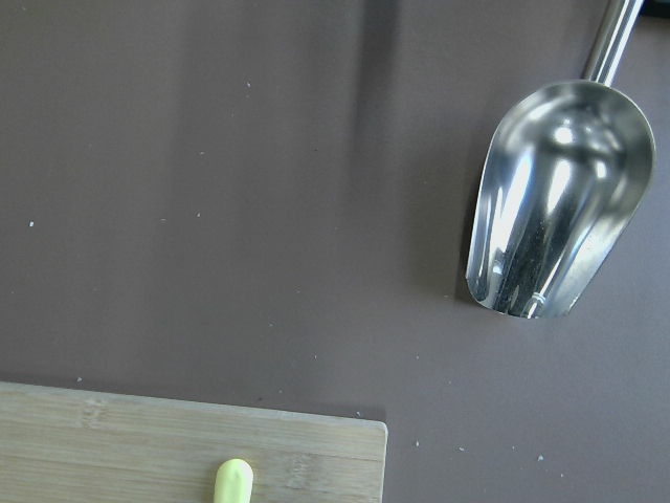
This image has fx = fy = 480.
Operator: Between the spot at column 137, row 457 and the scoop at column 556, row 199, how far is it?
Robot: 308 mm
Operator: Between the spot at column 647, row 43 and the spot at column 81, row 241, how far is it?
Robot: 412 mm
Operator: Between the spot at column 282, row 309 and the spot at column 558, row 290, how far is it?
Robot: 178 mm
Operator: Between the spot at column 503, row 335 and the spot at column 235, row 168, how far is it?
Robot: 213 mm
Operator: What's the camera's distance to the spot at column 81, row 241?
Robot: 329 mm
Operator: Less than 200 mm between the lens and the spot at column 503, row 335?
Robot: No
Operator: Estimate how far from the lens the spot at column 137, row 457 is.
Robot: 303 mm
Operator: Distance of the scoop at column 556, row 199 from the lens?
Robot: 305 mm
